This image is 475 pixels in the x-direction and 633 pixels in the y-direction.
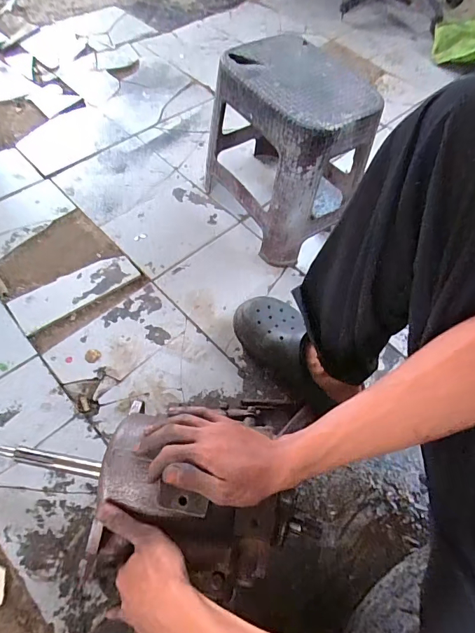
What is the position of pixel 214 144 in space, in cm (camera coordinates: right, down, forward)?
(-4.9, -36.3, 86.3)

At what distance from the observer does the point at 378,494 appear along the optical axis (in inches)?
25.75

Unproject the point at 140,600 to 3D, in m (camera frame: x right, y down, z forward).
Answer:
(-0.091, 0.264, 0.380)

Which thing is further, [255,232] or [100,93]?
[100,93]

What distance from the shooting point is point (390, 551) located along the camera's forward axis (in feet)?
2.024

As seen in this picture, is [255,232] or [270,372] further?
[255,232]

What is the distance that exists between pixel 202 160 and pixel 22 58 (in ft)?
2.218

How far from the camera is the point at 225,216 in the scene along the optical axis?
93.2cm

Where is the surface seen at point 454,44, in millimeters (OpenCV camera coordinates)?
(688, -865, 1320)

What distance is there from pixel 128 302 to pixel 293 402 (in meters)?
0.368

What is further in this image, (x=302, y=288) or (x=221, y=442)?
(x=302, y=288)

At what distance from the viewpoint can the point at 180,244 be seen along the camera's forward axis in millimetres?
865

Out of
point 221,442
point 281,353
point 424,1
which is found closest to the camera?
point 221,442

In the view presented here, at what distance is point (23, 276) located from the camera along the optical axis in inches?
31.96

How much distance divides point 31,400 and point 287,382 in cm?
43.8

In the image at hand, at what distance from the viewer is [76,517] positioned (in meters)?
0.599

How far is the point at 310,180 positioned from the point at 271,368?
335 mm

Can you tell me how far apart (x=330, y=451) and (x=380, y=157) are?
29.7cm

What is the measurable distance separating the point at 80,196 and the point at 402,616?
3.062ft

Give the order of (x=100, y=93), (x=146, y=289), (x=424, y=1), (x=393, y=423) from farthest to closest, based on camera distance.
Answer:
(x=424, y=1) → (x=100, y=93) → (x=146, y=289) → (x=393, y=423)

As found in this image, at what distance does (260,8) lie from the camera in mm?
1514

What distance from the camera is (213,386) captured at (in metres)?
0.722

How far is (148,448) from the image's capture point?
0.435 m
